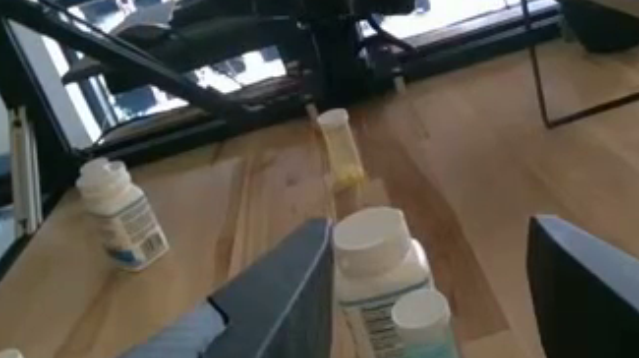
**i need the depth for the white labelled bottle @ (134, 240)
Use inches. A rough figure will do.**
Roughly 20 inches

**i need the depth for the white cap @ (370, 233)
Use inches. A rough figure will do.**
Roughly 13 inches

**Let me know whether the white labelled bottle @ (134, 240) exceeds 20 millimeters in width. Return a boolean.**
True

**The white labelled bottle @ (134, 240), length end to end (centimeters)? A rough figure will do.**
Roughly 9 centimeters

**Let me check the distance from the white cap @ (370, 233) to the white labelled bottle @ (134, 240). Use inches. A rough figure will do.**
Roughly 11 inches

